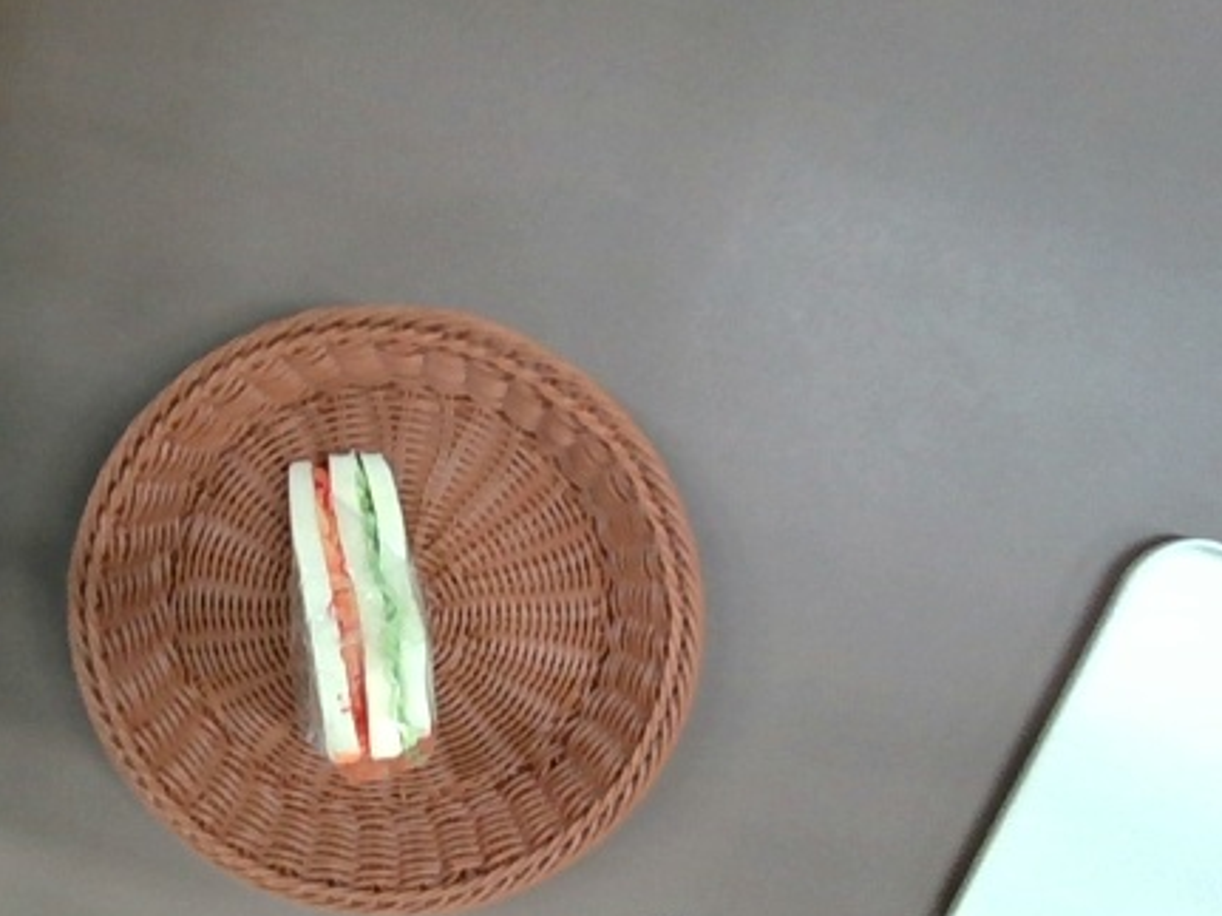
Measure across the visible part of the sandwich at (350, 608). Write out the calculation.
Actual size ≈ 5.3 cm
Edges: (300, 616), (421, 599)
Size in pixels = √((421 - 300)² + (616 - 599)²) = 122 px
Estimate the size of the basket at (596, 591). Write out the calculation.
Actual size ≈ 29.4 cm
Edges: (69, 612), (701, 612)
Size in pixels = 701 - 69 = 632 px
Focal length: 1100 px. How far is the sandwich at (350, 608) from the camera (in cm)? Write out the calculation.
Depth = focal length · actual size / size in pixels = 1100 · 5.3 / 122 = 47.8 cm
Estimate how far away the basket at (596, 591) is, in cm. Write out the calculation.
Depth = focal length · actual size / size in pixels = 1100 · 29.4 / 632 = 51.2 cm
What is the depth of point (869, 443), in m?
0.543
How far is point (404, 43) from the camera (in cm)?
50.2
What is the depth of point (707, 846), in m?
0.594
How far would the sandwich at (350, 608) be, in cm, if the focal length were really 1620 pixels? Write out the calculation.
Depth = focal length · actual size / size in pixels = 1620 · 5.3 / 122 = 70.4 cm
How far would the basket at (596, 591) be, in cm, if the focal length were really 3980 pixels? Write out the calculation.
Depth = focal length · actual size / size in pixels = 3980 · 29.4 / 632 = 185.1 cm
